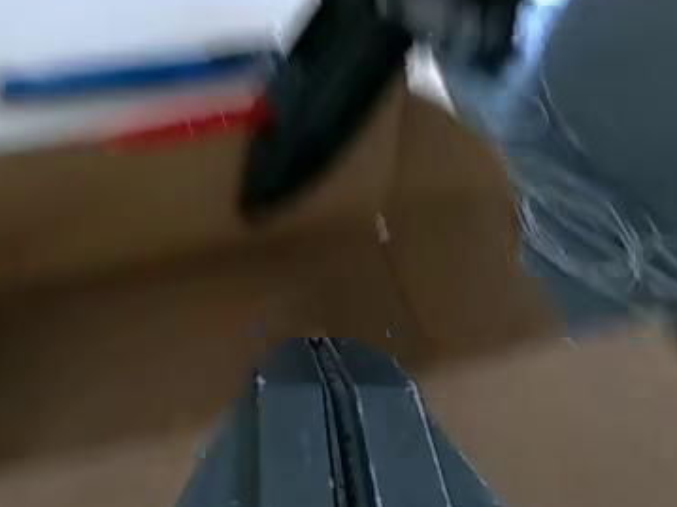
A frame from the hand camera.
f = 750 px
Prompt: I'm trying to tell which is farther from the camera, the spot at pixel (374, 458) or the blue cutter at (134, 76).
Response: The blue cutter at (134, 76).

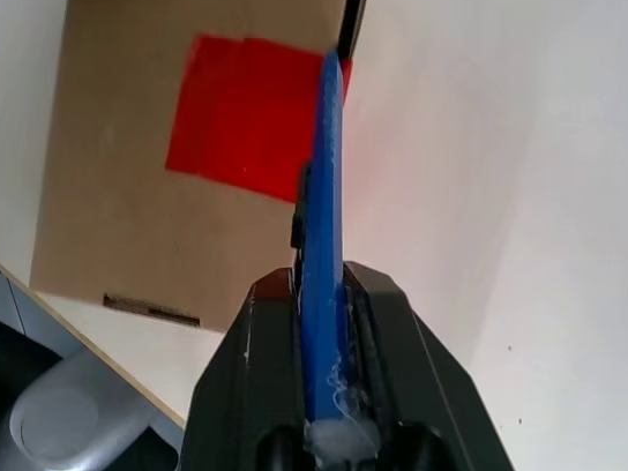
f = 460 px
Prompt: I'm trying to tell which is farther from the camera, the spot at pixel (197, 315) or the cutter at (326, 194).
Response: The spot at pixel (197, 315).

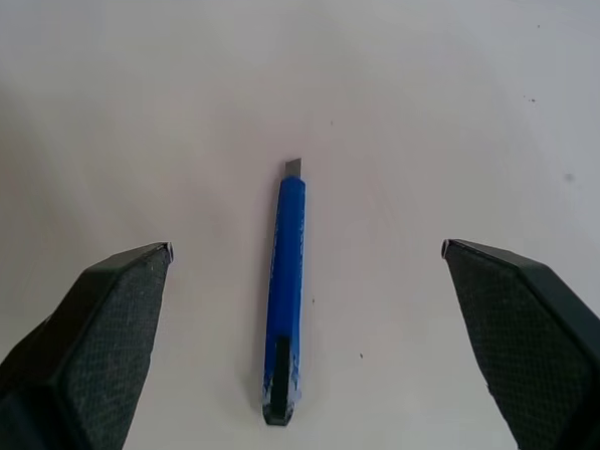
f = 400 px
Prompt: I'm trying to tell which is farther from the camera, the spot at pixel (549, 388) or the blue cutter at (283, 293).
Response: The blue cutter at (283, 293).

